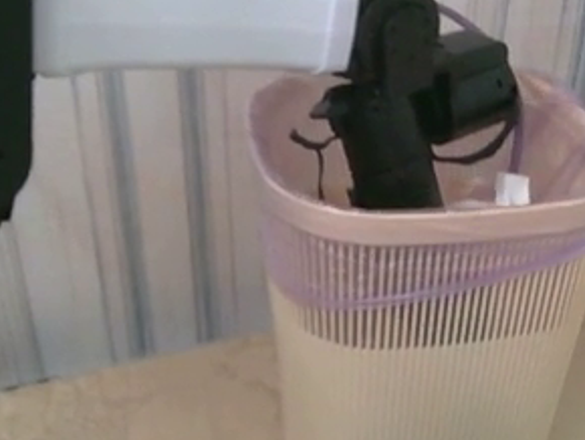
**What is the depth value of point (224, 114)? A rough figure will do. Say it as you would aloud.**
seventy-nine centimetres

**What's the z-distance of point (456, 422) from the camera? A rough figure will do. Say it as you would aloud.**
fifty-four centimetres

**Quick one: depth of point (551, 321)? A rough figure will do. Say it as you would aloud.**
fifty-one centimetres

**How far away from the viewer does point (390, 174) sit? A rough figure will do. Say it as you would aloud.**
fifty centimetres

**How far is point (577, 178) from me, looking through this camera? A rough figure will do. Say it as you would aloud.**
fifty-six centimetres

